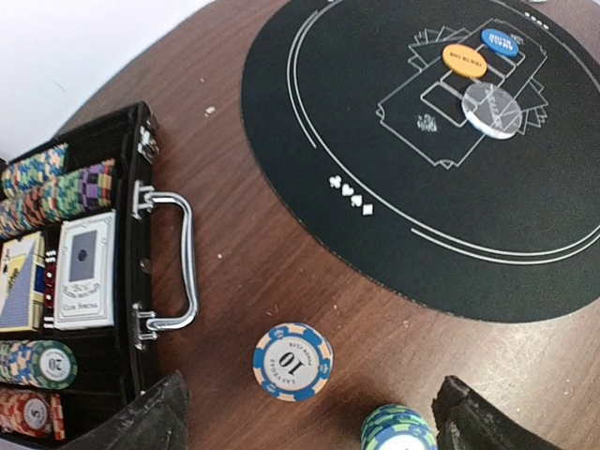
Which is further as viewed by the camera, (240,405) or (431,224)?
(431,224)

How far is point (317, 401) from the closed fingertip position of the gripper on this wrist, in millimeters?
112

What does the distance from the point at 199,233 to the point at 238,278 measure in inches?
1.91

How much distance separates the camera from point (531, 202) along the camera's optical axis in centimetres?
21.7

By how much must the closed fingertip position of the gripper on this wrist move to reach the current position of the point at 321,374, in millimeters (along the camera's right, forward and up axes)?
(5, 55, -17)

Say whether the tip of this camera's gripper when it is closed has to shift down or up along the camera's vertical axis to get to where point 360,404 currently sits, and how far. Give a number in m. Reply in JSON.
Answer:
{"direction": "down", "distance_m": 0.059}

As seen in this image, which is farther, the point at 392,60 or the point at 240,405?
the point at 392,60

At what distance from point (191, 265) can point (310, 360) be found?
11.5 cm

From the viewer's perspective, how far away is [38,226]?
0.726ft

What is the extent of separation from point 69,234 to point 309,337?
0.215 metres

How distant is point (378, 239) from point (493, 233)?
0.092m

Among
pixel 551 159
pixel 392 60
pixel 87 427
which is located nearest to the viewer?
pixel 87 427

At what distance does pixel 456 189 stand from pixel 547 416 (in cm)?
19.6

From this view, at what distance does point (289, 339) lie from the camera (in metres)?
0.155

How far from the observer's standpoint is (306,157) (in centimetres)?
24.3

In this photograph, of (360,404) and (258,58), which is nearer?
(360,404)

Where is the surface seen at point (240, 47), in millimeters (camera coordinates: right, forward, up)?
(-74, 299, 204)

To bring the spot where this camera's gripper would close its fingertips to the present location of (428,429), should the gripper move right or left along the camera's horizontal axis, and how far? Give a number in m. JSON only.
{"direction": "right", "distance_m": 0.064}

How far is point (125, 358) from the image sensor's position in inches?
6.80

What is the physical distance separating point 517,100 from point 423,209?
0.173 m

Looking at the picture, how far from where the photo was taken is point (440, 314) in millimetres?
200

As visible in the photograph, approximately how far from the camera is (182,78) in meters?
0.292

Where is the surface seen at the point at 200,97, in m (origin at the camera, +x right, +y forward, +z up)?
(-0.106, 0.278, 0.134)

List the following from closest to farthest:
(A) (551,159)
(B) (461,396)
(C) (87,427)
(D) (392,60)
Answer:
(B) (461,396), (C) (87,427), (A) (551,159), (D) (392,60)

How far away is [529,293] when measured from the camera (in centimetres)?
19.5

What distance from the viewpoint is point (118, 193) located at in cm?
20.5

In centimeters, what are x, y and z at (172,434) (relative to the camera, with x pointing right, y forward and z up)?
(-4.3, 8.0, -6.3)
